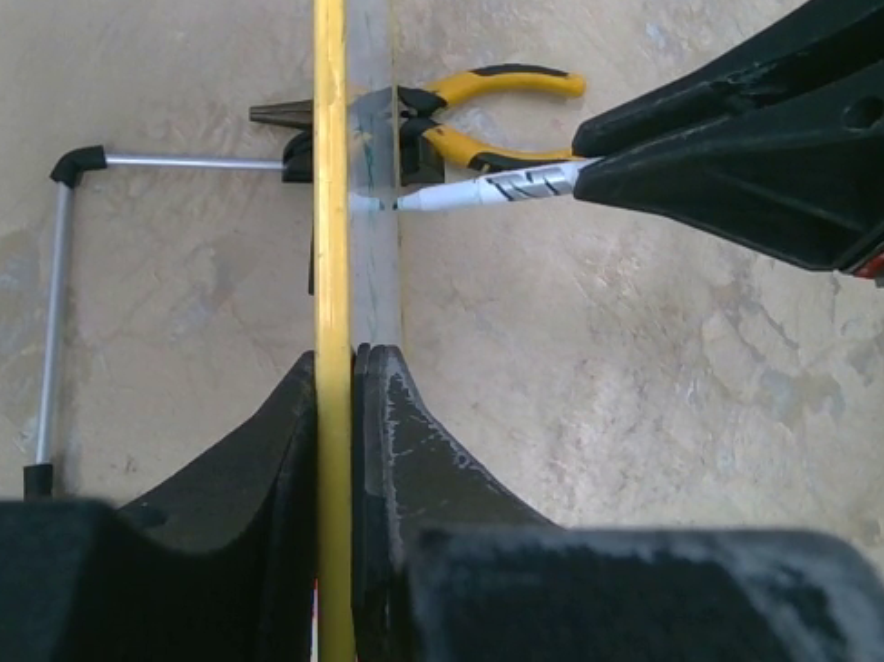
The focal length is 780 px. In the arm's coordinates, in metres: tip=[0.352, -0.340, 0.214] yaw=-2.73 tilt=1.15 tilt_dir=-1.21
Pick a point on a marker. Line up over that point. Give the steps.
Marker: at (534, 182)
Spot straight below the gripper: (353, 361)
Error right in the picture: about 0.062 m
Error up in the picture: about 0.068 m
Picture right, in the arm's axes = (cos(yaw), sin(yaw)) = (cos(-2.73), sin(-2.73)) = (-0.916, -0.400)
Picture up, in the arm's axes = (-sin(yaw), cos(yaw)) = (0.400, -0.916)
Move = error right * picture right + error up * picture up = 0.062 * (-0.916, -0.400) + 0.068 * (0.400, -0.916) = (-0.030, -0.087) m
Target = tip + move = (0.352, -0.340) + (-0.030, -0.087) = (0.322, -0.427) m
Distance to move = sqrt((-0.030)^2 + (-0.087)^2) = 0.092 m
Lined up to begin with (within 0.02 m)? 0.092 >= 0.02, so no
